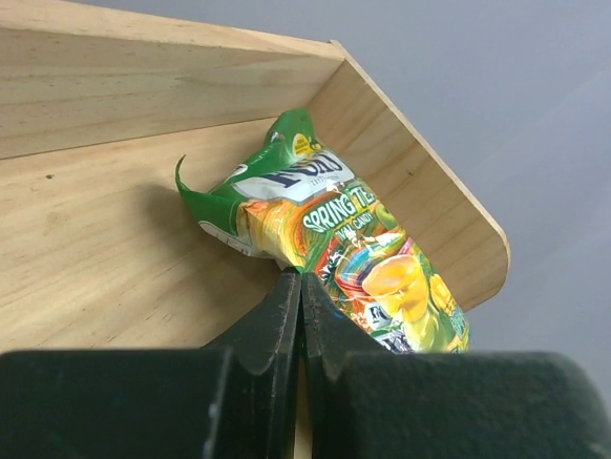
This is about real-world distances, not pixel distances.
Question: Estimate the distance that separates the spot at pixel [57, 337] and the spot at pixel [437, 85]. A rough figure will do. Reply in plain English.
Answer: roughly 61 centimetres

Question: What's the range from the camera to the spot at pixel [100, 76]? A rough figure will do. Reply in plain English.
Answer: It's about 13 centimetres away.

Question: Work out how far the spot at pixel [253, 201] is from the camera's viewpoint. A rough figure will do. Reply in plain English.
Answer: Maybe 16 centimetres.

